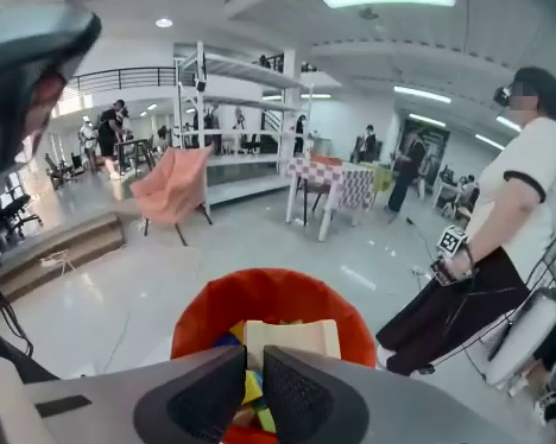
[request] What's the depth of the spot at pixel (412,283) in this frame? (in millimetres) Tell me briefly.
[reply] The estimated depth of the spot at pixel (412,283) from the camera is 1410 mm.
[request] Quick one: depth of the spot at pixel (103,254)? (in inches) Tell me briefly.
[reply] Along the camera's viewing axis, the spot at pixel (103,254) is 50.6 in out.
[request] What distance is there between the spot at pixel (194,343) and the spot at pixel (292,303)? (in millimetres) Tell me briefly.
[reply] Straight-line distance, the spot at pixel (194,343) to the spot at pixel (292,303): 125 mm.
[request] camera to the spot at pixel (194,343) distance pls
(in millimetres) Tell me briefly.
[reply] From the viewpoint of this photo, the spot at pixel (194,343) is 132 mm away.
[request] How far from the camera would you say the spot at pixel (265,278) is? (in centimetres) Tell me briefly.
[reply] The spot at pixel (265,278) is at a depth of 20.6 cm.
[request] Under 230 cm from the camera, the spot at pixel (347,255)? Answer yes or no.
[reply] yes
